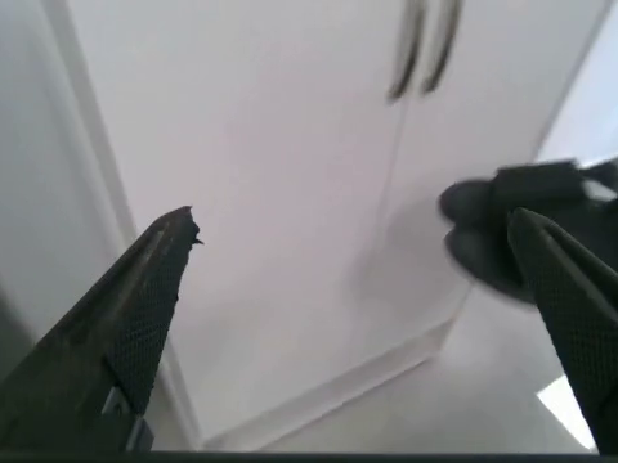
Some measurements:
camera to the point at (30,66) distance pls -> 0.404 meters.
camera to the point at (77,247) distance pls -> 0.545 meters.
What's the z-distance of the point at (542,441) from the camera? -> 0.748 meters.
camera to the point at (506,392) distance pls -> 0.812 meters.
Not the pixel distance, the real one: how far is the point at (542,441) from the point at (541,382)? -> 0.123 meters.
How far is the point at (529,417) from me, looking through this camera? -> 0.780 meters.
Looking at this photo, what's the depth of the point at (541,382)? -> 0.832 meters.
